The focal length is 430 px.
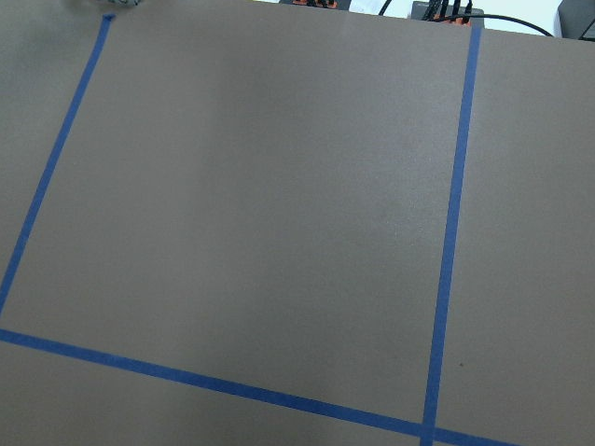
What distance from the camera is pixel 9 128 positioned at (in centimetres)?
45.2

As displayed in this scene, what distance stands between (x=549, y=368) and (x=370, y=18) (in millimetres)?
383

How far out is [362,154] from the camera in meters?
0.420

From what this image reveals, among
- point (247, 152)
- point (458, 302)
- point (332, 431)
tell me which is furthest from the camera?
point (247, 152)

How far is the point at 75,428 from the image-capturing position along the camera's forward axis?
0.362 m

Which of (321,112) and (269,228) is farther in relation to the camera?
(321,112)

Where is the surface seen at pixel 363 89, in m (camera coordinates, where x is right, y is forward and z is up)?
(0.068, 0.441, 0.138)

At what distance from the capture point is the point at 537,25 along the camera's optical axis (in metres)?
0.527

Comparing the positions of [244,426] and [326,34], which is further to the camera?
[326,34]

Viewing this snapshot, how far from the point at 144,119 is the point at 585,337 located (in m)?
0.457

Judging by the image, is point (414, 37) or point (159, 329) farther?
point (414, 37)

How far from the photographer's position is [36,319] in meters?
0.391

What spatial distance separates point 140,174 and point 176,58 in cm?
13.8

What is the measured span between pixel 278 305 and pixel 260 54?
267 mm

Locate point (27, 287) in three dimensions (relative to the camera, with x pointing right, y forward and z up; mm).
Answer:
(-251, 400, -60)

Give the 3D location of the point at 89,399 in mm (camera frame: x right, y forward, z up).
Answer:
(-178, 368, -151)

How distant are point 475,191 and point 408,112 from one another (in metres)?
0.103

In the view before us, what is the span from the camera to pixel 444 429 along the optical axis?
0.346 m

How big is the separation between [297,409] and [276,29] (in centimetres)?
38.3

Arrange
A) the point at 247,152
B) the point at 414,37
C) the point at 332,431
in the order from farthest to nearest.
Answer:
the point at 414,37, the point at 247,152, the point at 332,431

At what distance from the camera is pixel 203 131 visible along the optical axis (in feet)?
1.435

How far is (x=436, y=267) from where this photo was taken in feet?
1.262

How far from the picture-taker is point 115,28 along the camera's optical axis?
48.1cm
